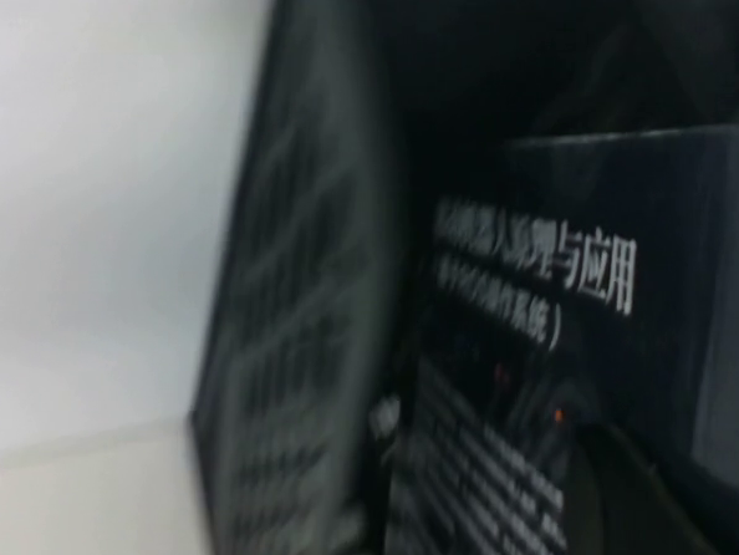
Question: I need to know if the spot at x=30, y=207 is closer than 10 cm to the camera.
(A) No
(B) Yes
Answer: A

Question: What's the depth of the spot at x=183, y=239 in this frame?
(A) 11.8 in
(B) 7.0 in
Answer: A

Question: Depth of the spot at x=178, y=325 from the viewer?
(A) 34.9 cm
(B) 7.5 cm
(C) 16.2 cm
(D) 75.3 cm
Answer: A

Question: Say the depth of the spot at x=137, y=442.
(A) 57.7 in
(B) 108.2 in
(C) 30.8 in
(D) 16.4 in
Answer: D

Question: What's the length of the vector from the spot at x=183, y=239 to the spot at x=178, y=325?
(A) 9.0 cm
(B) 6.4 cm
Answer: B

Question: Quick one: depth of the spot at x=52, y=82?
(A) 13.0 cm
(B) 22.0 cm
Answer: B

